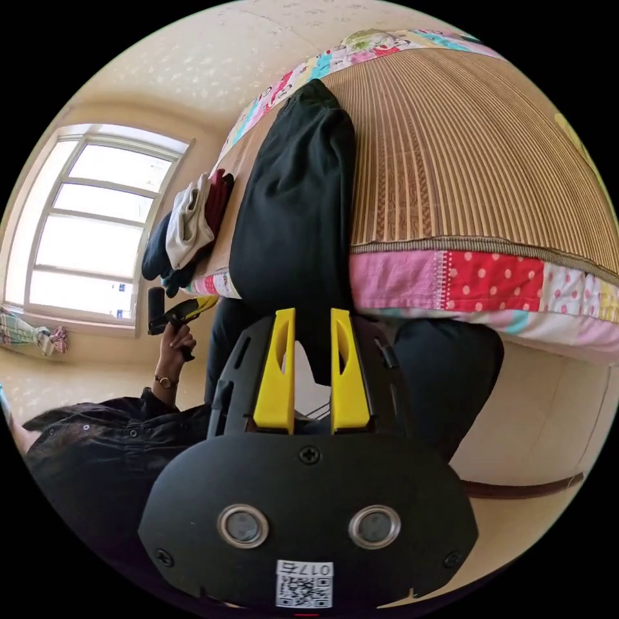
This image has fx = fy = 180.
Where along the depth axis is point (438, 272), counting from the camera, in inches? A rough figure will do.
6 in
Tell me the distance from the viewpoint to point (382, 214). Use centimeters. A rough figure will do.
18 cm
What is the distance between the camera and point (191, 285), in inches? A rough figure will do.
28 in
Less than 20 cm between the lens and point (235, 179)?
no
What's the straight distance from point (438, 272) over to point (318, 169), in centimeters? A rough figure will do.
25 cm
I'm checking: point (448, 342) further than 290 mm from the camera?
no
